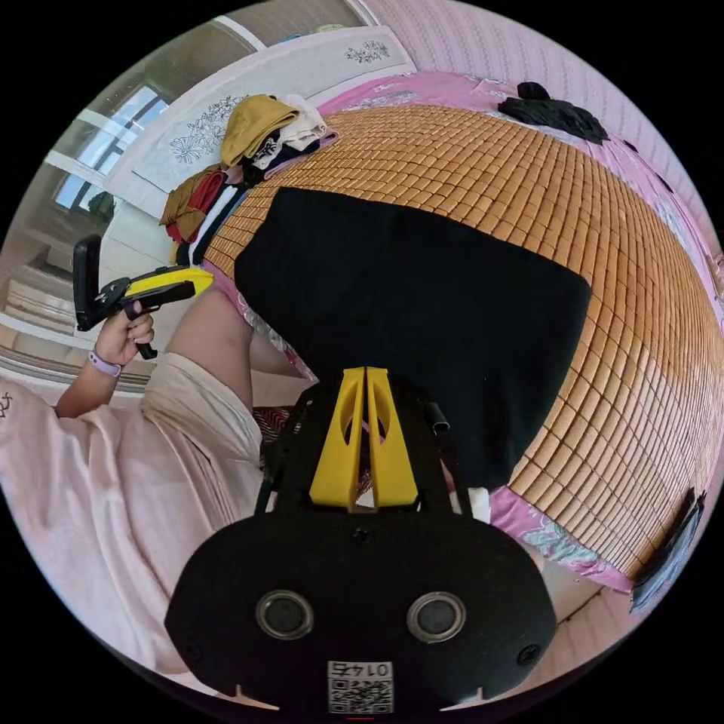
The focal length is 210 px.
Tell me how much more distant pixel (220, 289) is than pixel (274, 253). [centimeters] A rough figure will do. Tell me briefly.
I'd say 15 centimetres.
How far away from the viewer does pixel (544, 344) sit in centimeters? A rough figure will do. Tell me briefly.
That's 18 centimetres.
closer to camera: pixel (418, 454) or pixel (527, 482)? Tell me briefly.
Pixel (418, 454) is closest.
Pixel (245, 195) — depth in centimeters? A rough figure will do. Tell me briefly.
52 centimetres.
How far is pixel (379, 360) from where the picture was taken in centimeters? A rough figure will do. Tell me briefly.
Close to 25 centimetres.
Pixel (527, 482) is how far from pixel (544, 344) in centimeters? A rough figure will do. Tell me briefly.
I'd say 23 centimetres.
